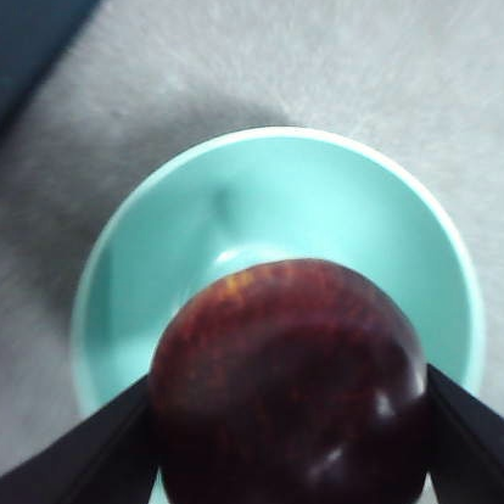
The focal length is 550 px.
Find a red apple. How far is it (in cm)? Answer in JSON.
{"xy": [289, 370], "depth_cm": 9.5}
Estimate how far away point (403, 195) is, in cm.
18.0
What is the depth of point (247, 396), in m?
0.09
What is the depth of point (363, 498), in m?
0.09
